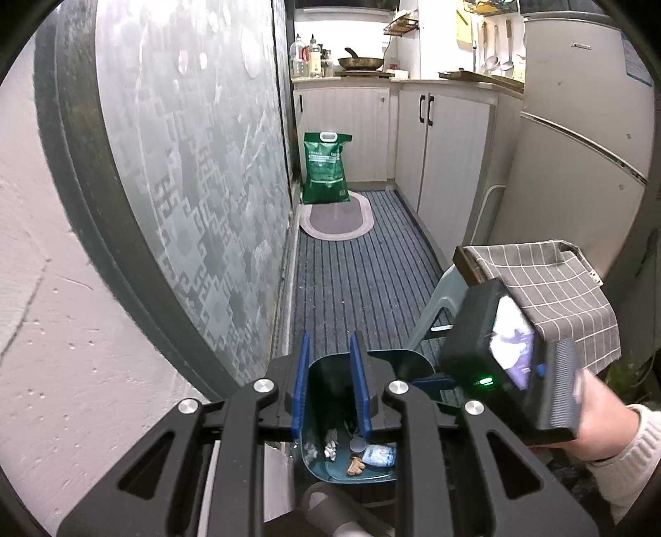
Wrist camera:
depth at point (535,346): 11.5 cm
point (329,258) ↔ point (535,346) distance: 96.7 cm
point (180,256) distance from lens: 23.4 cm
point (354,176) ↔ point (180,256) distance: 143.6 cm
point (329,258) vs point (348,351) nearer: Point (348,351)
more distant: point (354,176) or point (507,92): Point (354,176)
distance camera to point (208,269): 30.3 cm
